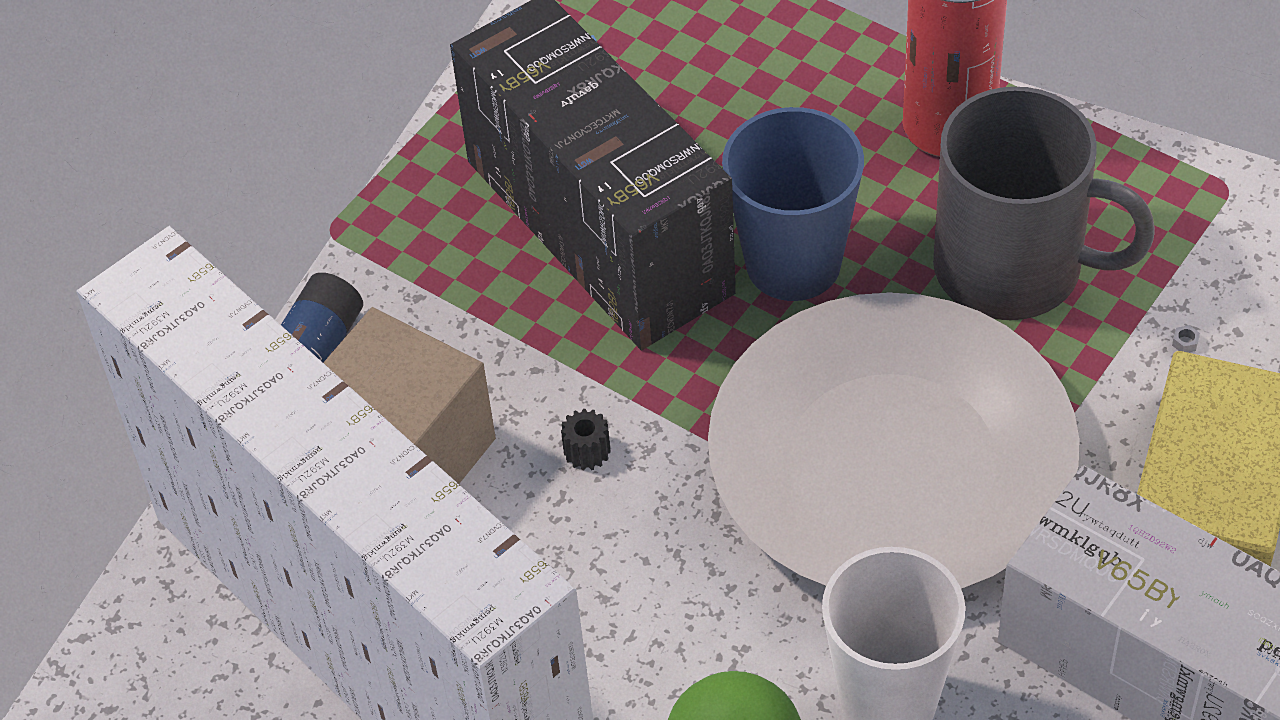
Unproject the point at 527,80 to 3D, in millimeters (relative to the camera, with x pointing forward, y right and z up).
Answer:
(1429, -60, 150)

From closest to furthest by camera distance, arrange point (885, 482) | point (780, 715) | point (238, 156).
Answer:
point (780, 715), point (885, 482), point (238, 156)

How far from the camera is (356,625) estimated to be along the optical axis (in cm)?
121.5

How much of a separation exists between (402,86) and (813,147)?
1.45m

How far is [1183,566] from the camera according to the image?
126.0cm

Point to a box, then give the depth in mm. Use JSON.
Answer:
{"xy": [326, 508], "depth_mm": 1156}

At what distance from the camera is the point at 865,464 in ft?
4.55

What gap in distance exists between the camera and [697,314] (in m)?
1.45

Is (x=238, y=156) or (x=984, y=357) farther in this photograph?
(x=238, y=156)

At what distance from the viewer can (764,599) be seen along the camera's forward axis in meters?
1.35

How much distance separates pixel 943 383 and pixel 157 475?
413 millimetres

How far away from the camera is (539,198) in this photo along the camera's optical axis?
145.4 cm

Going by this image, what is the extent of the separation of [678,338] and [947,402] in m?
0.15

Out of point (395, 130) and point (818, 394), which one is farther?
point (395, 130)

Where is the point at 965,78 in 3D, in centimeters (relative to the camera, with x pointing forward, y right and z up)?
(145.4, 17.8, 15.4)

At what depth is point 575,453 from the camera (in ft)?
4.56

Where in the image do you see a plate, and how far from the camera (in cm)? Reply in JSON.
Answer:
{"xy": [891, 436], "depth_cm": 139.6}

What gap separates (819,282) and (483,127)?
0.672 ft

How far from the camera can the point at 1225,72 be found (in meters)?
2.79
